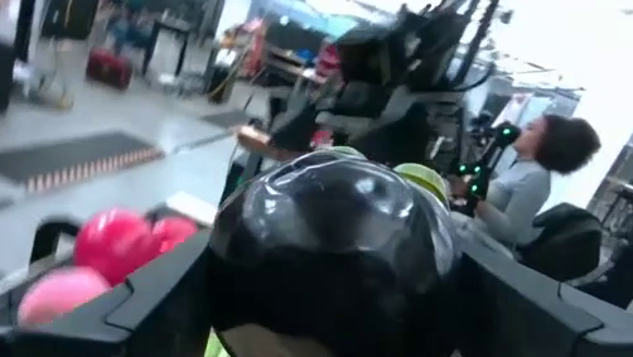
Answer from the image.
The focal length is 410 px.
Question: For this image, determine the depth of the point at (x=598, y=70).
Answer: around 4.48 metres

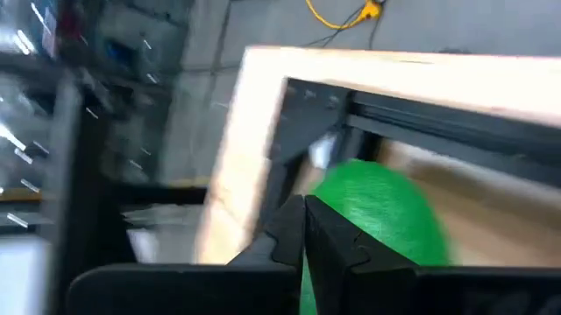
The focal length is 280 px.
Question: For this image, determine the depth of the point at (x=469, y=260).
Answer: around 0.12 metres

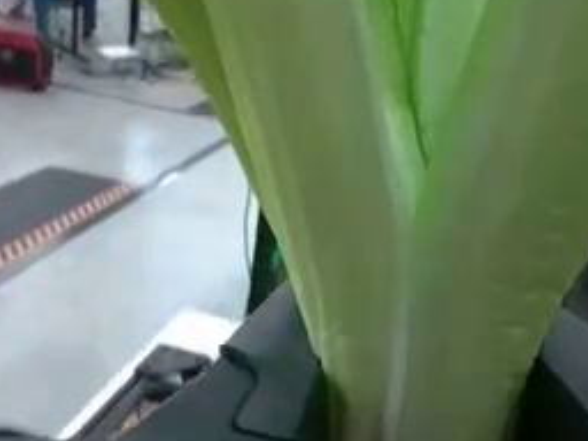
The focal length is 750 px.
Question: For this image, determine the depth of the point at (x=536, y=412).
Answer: around 0.08 metres

